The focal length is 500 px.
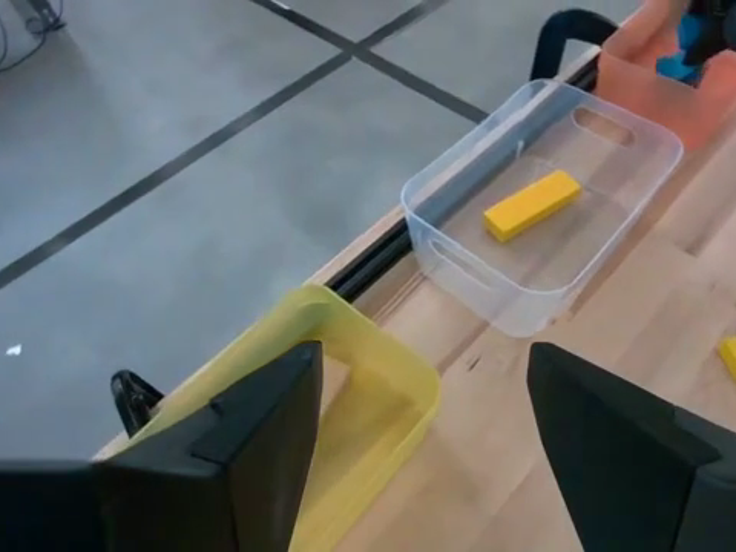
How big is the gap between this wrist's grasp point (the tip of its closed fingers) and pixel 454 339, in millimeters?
281

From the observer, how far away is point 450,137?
1767mm

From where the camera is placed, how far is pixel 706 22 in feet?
1.37

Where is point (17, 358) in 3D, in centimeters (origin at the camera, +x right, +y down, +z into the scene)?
(-99.8, 23.4, 144.6)

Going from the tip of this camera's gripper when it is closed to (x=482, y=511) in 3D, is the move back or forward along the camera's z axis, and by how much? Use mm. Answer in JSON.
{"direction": "forward", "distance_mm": 204}

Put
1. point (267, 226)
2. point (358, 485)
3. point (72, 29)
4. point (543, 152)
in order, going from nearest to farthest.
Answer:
1. point (358, 485)
2. point (543, 152)
3. point (267, 226)
4. point (72, 29)

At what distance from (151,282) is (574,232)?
1403 mm

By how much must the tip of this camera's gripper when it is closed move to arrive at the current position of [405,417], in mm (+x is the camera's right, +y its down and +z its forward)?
(12, 81, 243)

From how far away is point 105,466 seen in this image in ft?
0.12

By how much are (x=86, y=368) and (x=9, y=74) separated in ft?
5.51

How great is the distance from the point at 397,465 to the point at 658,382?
197mm

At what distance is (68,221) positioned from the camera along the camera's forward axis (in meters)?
1.73

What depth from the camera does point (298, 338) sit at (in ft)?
1.24

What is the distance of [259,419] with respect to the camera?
2.77 inches

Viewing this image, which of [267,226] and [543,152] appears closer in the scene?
[543,152]

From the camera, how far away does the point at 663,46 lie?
53.3 cm

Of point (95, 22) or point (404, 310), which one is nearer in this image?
point (404, 310)

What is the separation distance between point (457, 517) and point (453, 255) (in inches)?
6.86

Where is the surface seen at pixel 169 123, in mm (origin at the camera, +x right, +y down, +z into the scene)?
(-777, -599, 1983)

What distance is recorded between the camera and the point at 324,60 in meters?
2.12

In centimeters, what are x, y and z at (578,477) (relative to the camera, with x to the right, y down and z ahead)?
(3.6, 3.5, 8.3)

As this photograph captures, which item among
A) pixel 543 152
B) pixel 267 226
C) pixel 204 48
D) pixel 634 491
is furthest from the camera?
pixel 204 48

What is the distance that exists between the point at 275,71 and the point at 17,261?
1198mm

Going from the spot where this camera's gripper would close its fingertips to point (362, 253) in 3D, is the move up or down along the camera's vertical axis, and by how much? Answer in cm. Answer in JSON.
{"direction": "up", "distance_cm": 3.9}

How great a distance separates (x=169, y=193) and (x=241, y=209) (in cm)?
28.5

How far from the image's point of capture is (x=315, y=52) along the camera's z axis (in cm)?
216.5

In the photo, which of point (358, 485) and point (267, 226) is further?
point (267, 226)
